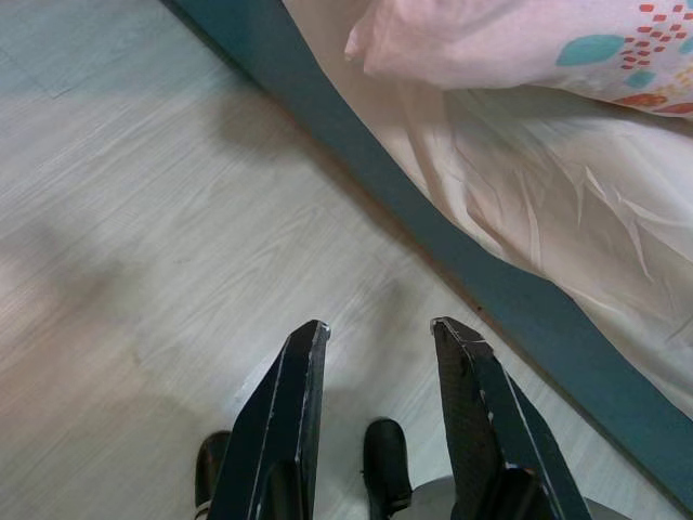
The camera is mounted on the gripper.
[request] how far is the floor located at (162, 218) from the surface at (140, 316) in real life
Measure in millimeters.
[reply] ~154 mm
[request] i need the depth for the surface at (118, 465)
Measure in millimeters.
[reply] ~578 mm
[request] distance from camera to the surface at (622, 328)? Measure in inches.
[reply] ~20.7 in
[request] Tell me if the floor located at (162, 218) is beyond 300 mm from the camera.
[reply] yes
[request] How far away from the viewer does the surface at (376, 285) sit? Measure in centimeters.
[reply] ~74.8 cm
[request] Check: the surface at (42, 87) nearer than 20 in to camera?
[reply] no
